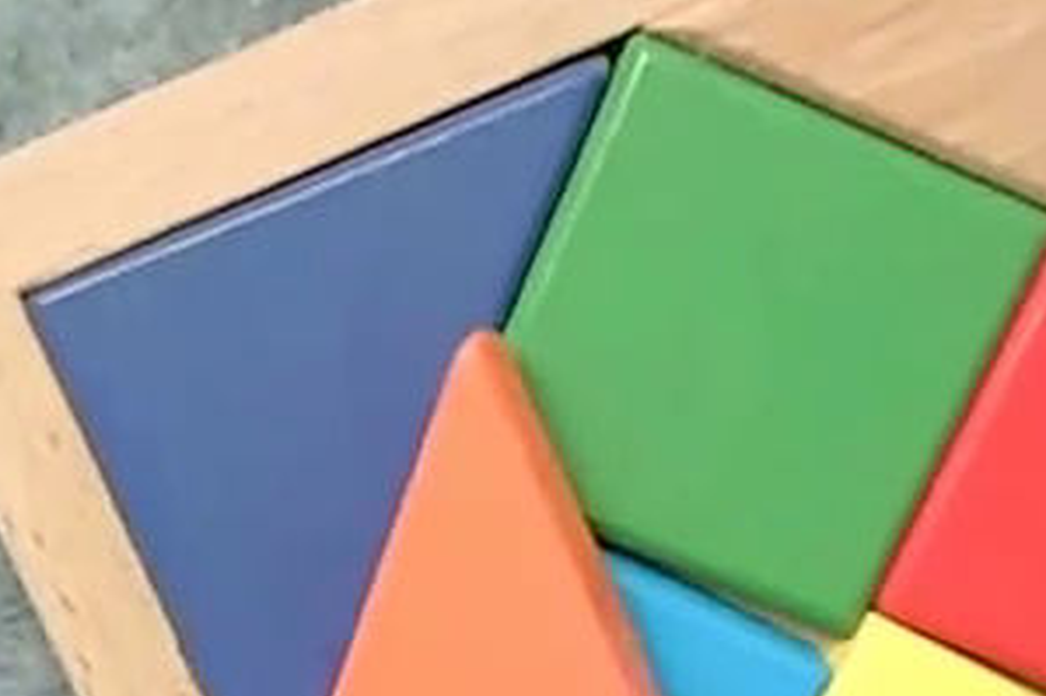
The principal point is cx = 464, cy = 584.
Estimate the offset from the camera to the blue triangle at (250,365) in inches, expressed along x right, y down, z forward. [-0.6, -0.6, 4.7]
Suppose the camera sits at the origin with axes x right, y down, z forward. Where, in inches, is the green square? [0.9, -0.8, 4.6]
